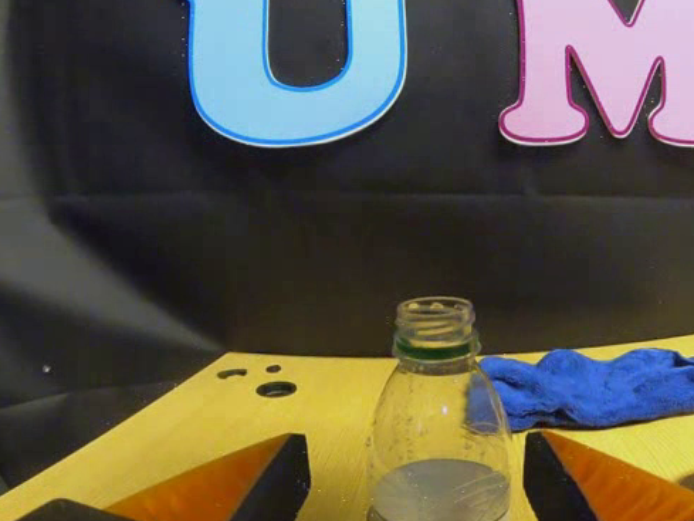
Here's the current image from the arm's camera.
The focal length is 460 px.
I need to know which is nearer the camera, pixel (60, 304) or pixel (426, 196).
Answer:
It looks like pixel (426, 196) is nearer.
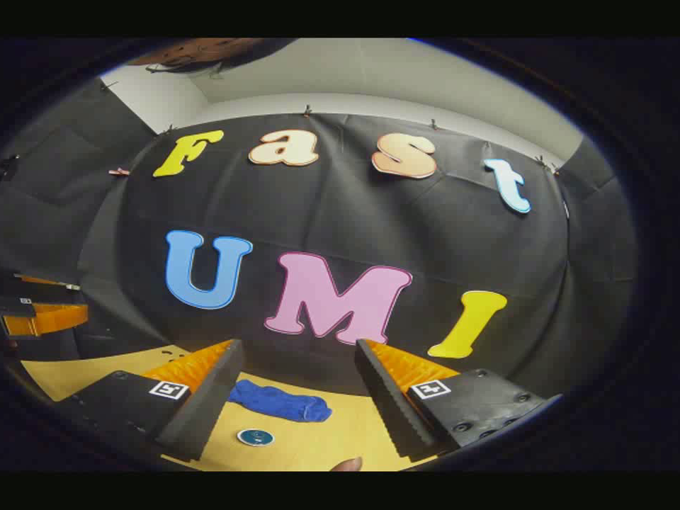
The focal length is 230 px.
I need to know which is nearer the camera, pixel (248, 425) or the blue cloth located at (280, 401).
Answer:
It looks like pixel (248, 425) is nearer.
